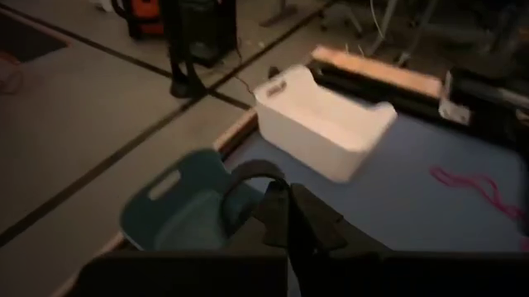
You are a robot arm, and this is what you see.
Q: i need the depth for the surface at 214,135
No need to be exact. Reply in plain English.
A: In this image, the depth of the surface at 214,135 is roughly 1.7 meters.
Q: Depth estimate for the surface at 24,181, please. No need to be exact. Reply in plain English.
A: Measured from the camera, the surface at 24,181 is 1.4 meters away.
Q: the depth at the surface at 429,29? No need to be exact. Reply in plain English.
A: The surface at 429,29 lies at roughly 2.2 meters from the camera.
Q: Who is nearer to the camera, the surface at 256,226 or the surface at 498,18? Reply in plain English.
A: In this photo, of the surface at 256,226 and the surface at 498,18, the one closer to the camera is the surface at 256,226.
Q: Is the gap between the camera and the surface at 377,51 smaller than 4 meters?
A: Yes
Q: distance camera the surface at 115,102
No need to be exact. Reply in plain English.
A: Seen from the camera, the surface at 115,102 lies at a depth of 1.9 meters.
